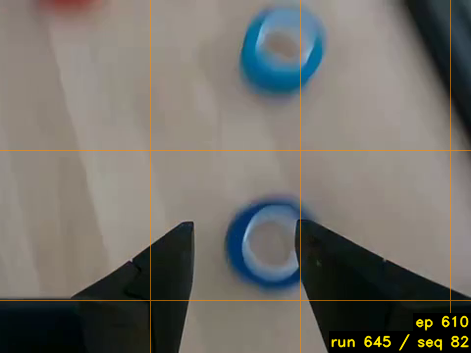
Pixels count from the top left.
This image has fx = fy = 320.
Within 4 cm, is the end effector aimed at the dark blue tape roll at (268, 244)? no
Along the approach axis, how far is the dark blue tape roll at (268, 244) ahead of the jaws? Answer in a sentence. The forward offset of the dark blue tape roll at (268, 244) from the gripper's fingertips along the gripper's pointing direction is 10 cm.
